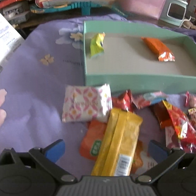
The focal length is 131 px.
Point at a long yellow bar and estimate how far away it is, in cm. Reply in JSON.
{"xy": [118, 143], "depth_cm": 16.7}
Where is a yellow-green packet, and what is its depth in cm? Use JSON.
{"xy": [96, 44], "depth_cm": 28.3}
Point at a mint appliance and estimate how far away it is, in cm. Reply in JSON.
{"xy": [174, 10], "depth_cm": 48.0}
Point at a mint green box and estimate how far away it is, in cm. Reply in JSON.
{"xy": [148, 82], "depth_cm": 22.1}
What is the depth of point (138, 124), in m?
0.192
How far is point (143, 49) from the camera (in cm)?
34.4
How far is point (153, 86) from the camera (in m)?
0.232
